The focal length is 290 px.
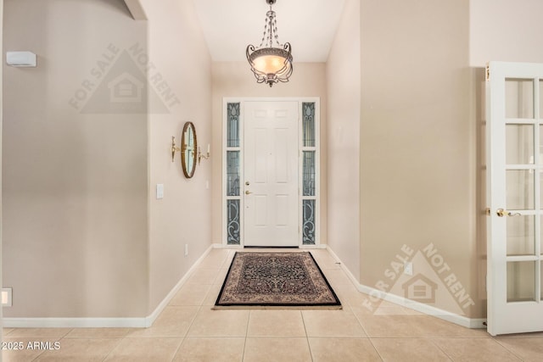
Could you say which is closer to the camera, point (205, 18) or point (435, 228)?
point (435, 228)

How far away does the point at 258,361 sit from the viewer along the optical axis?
6.09ft

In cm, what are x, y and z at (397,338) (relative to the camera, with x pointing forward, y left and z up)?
(211, -90, -113)

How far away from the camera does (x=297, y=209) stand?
15.3 feet

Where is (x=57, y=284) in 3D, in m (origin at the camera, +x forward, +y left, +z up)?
(2.22, 1.62, -0.78)

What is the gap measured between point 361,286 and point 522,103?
2.01 metres

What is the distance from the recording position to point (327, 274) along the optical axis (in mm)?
3416

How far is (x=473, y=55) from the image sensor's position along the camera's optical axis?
2.24m

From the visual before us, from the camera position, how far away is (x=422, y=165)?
248cm

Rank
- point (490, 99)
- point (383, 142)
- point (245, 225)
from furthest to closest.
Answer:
point (245, 225) → point (383, 142) → point (490, 99)

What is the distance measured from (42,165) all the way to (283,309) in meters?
2.22

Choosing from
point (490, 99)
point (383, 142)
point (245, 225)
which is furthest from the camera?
point (245, 225)

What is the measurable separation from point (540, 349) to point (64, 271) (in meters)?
3.41

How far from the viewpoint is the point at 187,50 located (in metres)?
3.23

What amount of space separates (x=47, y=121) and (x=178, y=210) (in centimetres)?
127

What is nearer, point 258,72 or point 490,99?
point 490,99

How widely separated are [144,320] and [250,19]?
3.40m

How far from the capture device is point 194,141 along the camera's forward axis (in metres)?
3.42

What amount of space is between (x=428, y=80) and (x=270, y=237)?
3116 millimetres

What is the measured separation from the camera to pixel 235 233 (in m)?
4.68

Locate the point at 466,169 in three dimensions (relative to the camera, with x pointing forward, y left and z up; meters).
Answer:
(2.28, -1.51, 0.09)

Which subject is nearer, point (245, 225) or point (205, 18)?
point (205, 18)

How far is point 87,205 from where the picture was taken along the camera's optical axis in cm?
222
